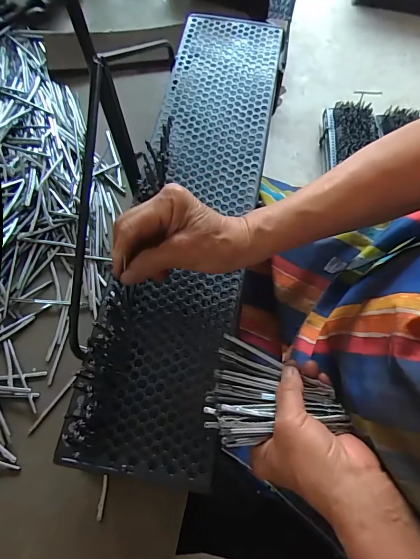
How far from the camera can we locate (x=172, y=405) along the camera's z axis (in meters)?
0.341

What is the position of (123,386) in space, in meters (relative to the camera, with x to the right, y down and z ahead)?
(-0.082, 0.101, 0.348)

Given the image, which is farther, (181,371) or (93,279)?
(93,279)

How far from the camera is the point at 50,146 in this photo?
0.539 m

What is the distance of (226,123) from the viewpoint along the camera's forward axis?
1.535 ft

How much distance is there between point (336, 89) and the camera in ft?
4.209

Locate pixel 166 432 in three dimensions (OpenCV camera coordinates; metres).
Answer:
(-0.039, 0.138, 0.331)

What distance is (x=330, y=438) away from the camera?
271mm

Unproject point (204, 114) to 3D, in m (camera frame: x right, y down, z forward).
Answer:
(-0.007, -0.214, 0.476)

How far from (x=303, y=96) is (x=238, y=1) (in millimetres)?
694

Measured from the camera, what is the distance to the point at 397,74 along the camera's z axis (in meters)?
1.270

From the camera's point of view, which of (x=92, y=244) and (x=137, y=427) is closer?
(x=137, y=427)

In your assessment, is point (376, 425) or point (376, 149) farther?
point (376, 149)

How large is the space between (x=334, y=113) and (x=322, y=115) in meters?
0.065

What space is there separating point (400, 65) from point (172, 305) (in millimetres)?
1381

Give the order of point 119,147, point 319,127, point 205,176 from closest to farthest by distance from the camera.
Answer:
point 119,147 → point 205,176 → point 319,127

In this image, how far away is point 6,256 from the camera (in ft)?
1.581

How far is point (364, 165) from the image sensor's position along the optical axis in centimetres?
31.1

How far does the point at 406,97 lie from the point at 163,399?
1.360 m

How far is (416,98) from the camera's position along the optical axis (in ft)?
4.034

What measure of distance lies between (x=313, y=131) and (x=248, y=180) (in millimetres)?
920

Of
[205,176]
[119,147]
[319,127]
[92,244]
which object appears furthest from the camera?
[319,127]

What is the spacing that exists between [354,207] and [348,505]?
222 mm
